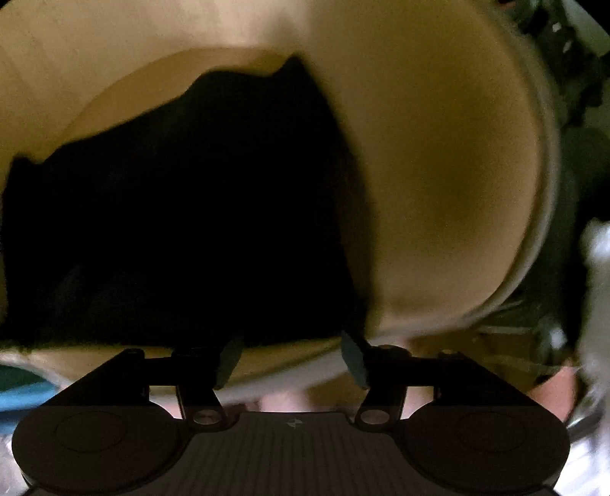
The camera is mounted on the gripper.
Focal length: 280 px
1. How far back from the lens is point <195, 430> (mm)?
53 mm
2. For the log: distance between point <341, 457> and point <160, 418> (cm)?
3.9 cm
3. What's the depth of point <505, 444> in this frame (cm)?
3.9 cm
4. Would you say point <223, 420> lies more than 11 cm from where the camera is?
No
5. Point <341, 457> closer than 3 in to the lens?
Yes
